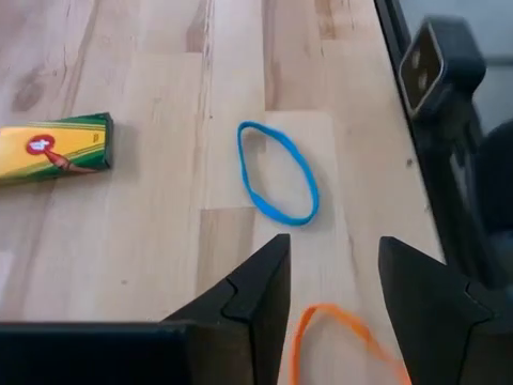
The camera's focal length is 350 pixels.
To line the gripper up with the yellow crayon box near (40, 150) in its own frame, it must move 13 mm up.
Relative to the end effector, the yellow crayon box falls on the left.
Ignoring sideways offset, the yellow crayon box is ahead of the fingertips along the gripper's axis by 93 mm.
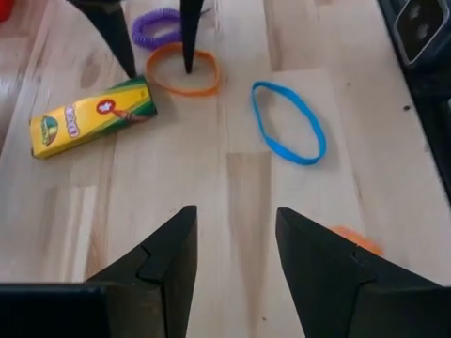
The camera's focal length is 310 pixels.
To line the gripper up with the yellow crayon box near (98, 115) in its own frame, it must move 16 mm up.
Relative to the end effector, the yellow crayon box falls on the left.
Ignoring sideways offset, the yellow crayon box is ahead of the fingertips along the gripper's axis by 134 mm.
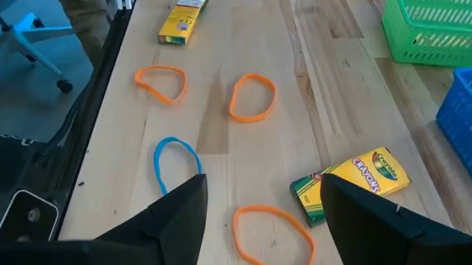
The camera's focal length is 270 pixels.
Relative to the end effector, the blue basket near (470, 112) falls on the right.
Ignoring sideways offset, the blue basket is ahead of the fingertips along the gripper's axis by 122 mm.
